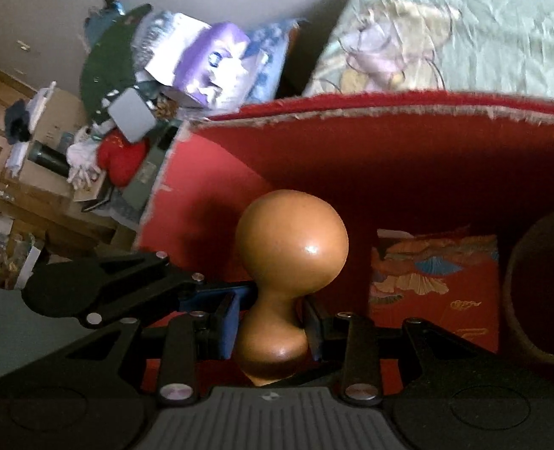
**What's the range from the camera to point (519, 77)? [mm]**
Point (519, 77) has a depth from the camera of 207 mm.

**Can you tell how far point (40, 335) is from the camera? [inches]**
In this image, the depth of point (40, 335) is roughly 3.9 in.

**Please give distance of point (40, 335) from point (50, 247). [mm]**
Point (40, 335) and point (50, 247) are 2247 mm apart.

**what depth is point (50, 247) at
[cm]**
Point (50, 247) lies at roughly 179.2 cm from the camera.

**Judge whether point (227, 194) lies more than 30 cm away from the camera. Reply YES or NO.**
NO

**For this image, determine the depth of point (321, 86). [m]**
The z-distance from the camera to point (321, 86) is 0.345 m.

